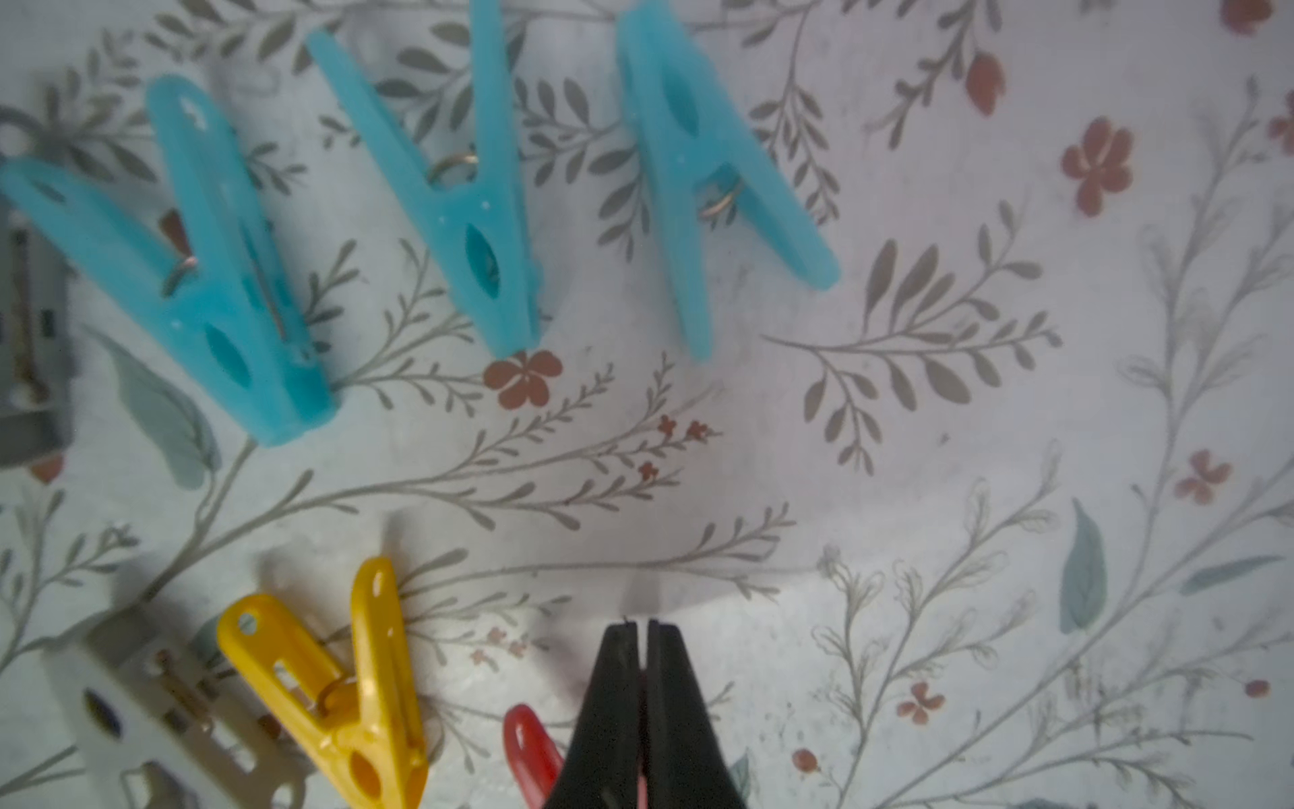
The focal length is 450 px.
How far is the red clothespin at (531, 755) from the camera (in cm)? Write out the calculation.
True size ≈ 1.0 cm
Edge pixels: (509, 766), (554, 745)
Size in pixels = √((554 - 509)² + (766 - 745)²) = 50 px
Distance = focal length · true size / size in pixels = 450 · 1.0 / 50 = 9.0 cm
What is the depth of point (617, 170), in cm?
8.8
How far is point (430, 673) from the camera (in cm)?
10.4
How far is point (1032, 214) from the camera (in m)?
0.096
